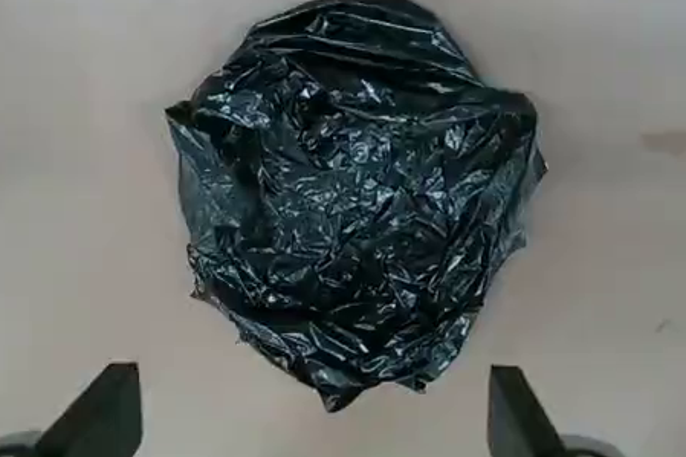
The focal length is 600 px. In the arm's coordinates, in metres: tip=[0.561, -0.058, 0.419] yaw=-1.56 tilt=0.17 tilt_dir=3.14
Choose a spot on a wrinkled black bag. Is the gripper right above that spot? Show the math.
Wrinkled black bag: pixel (358, 178)
Going straight down, the gripper lands at: (348, 111)
Offset right in the picture ≈ 0.008 m
Offset up in the picture ≈ -0.068 m
Picture right, in the arm's axes = (cos(yaw), sin(yaw)) = (cos(-1.56), sin(-1.56)) = (0.011, -1.000)
Picture up, in the arm's axes = (-sin(yaw), cos(yaw)) = (1.000, 0.011)
Move = offset right × picture right + offset up × picture up = 0.008 × (0.011, -1.000) + (-0.068) × (1.000, 0.011) = (-0.068, -0.009) m
Target = tip + move = (0.561, -0.058) + (-0.068, -0.009) = (0.493, -0.067) m
Length of the move = √((-0.068)² + (-0.009)²) = 0.069 m
Lined up (within 0.02 m)? 0.069 ≥ 0.02, so no
